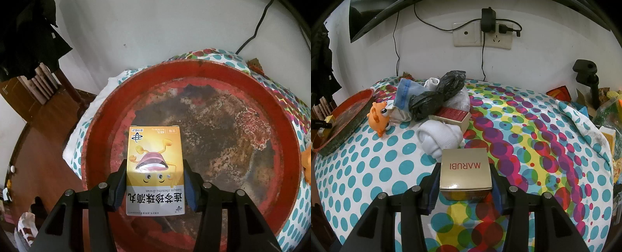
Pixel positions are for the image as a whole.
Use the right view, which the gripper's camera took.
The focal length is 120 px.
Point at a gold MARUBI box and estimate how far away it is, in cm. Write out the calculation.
Pixel: (465, 170)
Edge pixels: (440, 174), (491, 174)
Size in pixels = 491 - 440 = 51 px
Physical size ≈ 4.3 cm
Distance = focal length * physical size / size in pixels = 120 * 4.3 / 51 = 10.1 cm
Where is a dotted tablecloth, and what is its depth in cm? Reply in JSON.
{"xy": [369, 165], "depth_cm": 15.1}
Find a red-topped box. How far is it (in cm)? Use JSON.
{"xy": [453, 116], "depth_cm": 18.0}
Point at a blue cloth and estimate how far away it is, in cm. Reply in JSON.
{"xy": [406, 91], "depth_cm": 17.3}
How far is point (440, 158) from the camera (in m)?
0.14
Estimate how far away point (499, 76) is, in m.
0.32
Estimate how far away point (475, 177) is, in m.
0.09
